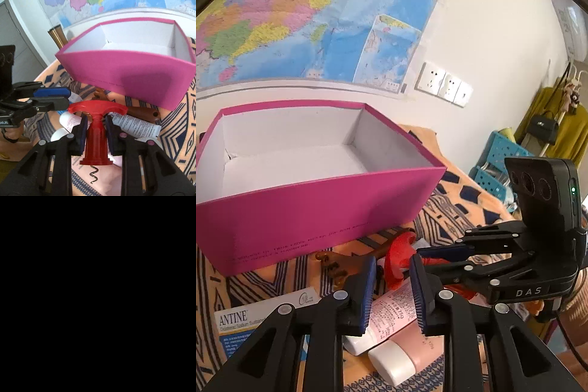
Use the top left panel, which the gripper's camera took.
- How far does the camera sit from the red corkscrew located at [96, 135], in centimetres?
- roughly 9.3 centimetres
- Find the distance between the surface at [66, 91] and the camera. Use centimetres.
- roughly 13.0 centimetres
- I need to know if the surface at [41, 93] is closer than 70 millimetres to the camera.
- nope
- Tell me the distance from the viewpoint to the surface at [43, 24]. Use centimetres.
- roughly 53.8 centimetres
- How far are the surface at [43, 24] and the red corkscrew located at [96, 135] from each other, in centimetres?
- roughly 99.0 centimetres
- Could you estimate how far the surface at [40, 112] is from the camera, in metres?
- roughly 0.253 metres
